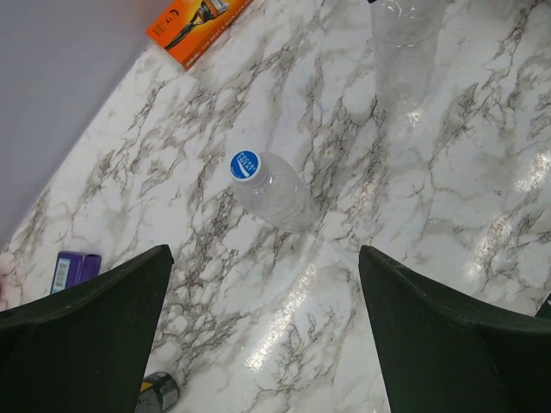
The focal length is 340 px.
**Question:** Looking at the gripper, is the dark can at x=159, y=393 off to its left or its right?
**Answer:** Left

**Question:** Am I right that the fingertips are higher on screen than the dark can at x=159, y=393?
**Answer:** Yes

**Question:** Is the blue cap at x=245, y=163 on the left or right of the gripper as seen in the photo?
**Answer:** Left

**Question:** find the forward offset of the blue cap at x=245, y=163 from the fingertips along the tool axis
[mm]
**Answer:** 128 millimetres

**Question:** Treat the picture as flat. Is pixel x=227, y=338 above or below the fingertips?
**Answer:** Below

